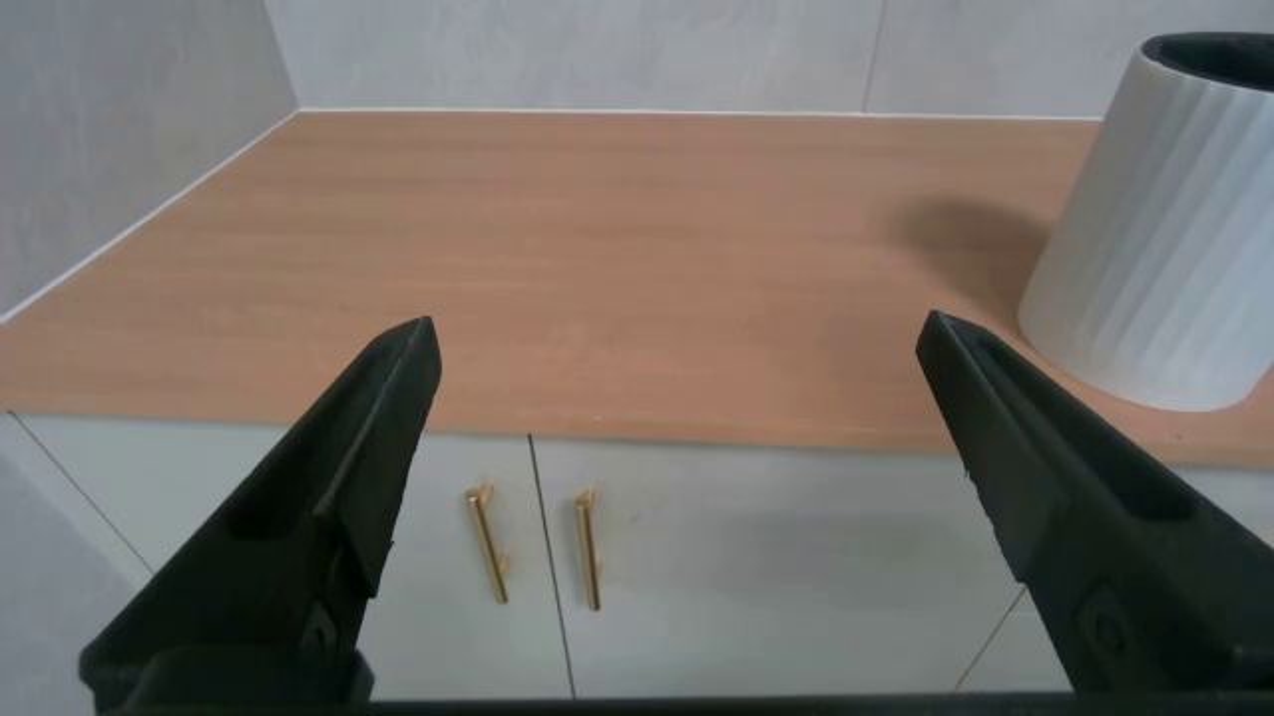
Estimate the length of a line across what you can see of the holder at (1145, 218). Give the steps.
Physical span ~ 22.3 cm
Edges: (1145, 42), (1145, 404)
Span in pixels = 404 - 42 = 362 px
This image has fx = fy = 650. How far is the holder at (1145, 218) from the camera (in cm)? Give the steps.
Depth = focal length * physical span / span in pixels = 650 * 22.3 / 362 = 40.0 cm
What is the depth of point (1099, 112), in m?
0.86
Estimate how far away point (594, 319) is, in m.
0.50
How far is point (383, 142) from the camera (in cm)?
79.2
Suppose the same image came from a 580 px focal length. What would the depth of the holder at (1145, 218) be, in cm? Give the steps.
Depth = focal length * physical span / span in pixels = 580 * 22.3 / 362 = 35.7 cm
